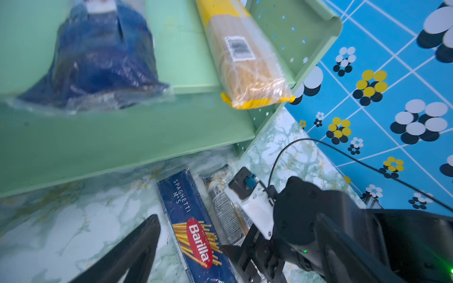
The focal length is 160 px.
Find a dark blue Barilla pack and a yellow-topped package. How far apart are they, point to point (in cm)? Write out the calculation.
Dark blue Barilla pack: pixel (205, 260), depth: about 28.6 cm
Yellow-topped package: pixel (249, 69), depth: about 15.8 cm
Gap across the image: about 28.4 cm
Depth gap = 28.6 - 15.8 = 12.8 cm
Straight-line distance = sqrt(gap across the image^2 + depth gap^2) = sqrt(28.4^2 + 12.8^2) = 31.2 cm
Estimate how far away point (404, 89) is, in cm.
42.6
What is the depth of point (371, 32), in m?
0.444
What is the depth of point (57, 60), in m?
0.101
